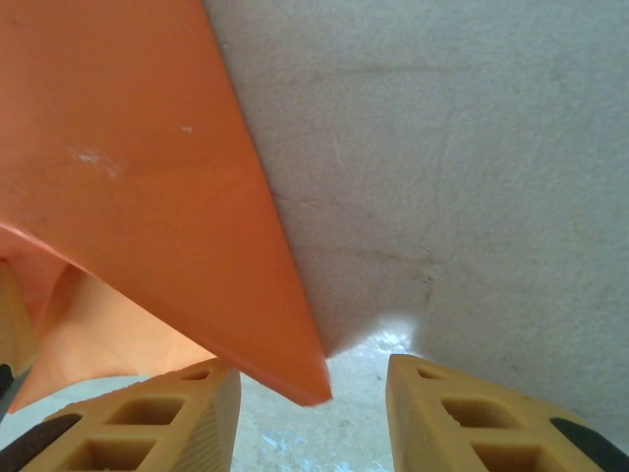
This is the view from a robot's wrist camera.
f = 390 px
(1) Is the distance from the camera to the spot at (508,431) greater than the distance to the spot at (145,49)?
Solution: No
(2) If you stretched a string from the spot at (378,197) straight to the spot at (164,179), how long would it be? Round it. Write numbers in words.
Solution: Five centimetres
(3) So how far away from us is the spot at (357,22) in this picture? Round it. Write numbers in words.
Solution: Nine centimetres
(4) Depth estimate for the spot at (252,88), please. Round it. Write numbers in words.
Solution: Ten centimetres
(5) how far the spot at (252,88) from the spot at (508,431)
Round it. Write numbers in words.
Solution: Ten centimetres
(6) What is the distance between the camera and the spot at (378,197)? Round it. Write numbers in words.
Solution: Nine centimetres
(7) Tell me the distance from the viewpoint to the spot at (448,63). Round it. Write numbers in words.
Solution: Eight centimetres
